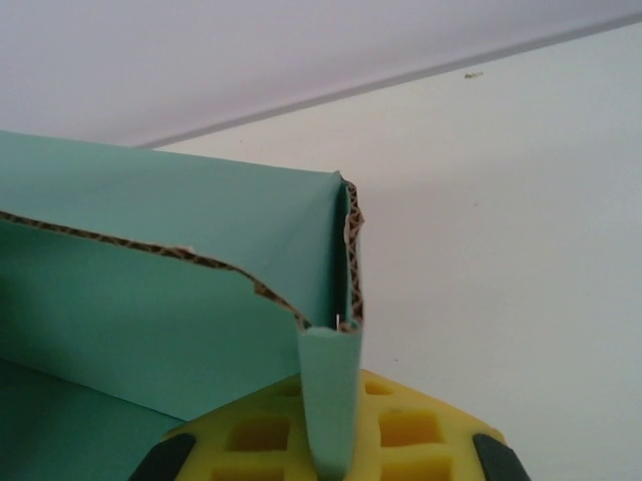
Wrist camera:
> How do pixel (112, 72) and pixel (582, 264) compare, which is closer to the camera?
Pixel (582, 264)
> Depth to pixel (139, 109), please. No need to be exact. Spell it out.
Five hundred thirty-five millimetres
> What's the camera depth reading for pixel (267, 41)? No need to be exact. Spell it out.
Four hundred sixty-three millimetres
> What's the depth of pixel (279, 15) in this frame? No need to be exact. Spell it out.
Four hundred thirty-nine millimetres
